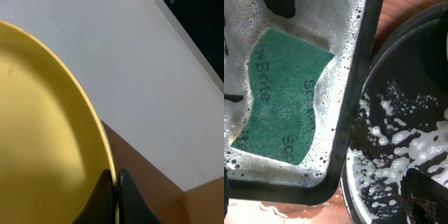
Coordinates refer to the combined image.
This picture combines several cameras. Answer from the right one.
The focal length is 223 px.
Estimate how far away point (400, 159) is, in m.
0.277
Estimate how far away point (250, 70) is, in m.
0.194
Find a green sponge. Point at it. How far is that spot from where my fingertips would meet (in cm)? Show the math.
Where the fingertips would meet: pixel (313, 180), depth ~ 9.5 cm
Green sponge: pixel (283, 95), depth ~ 20.5 cm
Forward = object depth - fingertip depth = 20.5 - 9.5 = 11.0 cm
Right of the fingertips ~ -2.8 cm
Down from the fingertips ~ -4.0 cm
Distance = sqrt(forward**2 + right**2 + down**2) = sqrt(11.0**2 + (-2.8)**2 + (-4.0)**2) = 12.0 cm
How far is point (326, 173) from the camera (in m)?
0.243
